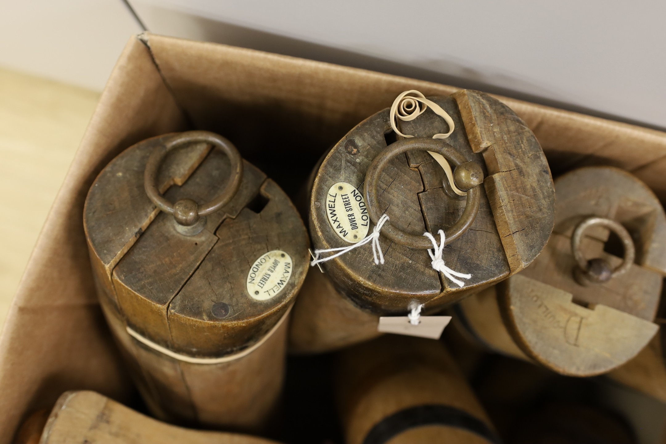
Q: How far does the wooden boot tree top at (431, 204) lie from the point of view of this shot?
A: 245mm.
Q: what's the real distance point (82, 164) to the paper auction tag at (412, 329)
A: 191mm.
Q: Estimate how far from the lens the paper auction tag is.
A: 279mm.
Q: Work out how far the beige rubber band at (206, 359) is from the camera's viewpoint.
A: 273mm.
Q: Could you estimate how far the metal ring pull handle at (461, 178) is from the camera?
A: 226mm.
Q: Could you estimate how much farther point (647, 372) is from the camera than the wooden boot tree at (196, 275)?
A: 121mm.
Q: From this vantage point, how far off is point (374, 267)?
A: 234mm.
